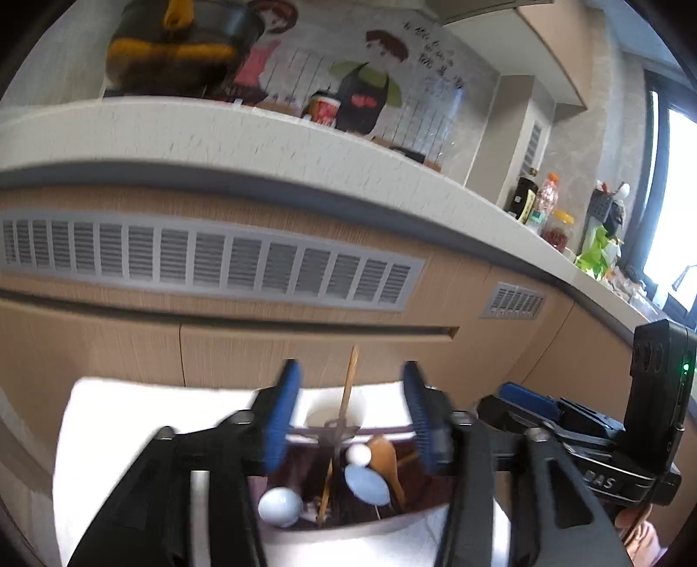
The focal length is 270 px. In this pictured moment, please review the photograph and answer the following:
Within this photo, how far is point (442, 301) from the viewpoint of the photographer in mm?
400

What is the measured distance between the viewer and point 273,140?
184mm

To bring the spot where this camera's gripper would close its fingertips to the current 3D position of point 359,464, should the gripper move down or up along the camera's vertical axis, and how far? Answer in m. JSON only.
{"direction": "down", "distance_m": 0.103}

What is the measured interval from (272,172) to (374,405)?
1.162 ft

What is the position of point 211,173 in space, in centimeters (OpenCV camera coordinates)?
(-12.4, -10.9, 20.0)

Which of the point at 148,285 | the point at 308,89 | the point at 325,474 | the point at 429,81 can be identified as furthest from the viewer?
the point at 429,81

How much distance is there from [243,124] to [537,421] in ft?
0.959

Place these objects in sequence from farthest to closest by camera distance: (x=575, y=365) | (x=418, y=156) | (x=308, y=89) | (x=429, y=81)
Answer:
(x=429, y=81), (x=308, y=89), (x=575, y=365), (x=418, y=156)

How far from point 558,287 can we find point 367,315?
0.607 m

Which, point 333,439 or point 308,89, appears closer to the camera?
point 333,439

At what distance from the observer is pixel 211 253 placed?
0.236 m

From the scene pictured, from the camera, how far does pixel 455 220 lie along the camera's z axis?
0.295 metres

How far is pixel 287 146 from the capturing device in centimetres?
19.1

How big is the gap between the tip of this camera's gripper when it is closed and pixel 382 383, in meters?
0.348

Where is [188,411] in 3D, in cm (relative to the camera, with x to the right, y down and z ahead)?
(-20.3, 14.6, 27.0)

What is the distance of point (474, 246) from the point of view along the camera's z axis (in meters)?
0.367

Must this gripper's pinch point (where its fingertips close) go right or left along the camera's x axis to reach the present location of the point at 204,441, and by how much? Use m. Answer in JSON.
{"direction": "left", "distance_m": 0.049}

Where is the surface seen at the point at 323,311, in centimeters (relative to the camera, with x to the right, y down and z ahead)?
(-3.2, 1.9, 32.3)

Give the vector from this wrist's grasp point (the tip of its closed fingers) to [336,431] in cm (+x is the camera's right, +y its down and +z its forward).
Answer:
(-1.2, 8.6, 8.6)

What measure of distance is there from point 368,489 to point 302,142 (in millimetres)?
281

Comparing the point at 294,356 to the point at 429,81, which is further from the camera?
the point at 429,81

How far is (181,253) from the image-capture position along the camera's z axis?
0.733 ft

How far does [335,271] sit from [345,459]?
19.7 cm

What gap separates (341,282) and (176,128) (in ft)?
0.786

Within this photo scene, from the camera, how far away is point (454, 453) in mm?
75

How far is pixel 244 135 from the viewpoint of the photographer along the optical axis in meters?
0.173

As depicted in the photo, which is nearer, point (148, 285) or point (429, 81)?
point (148, 285)
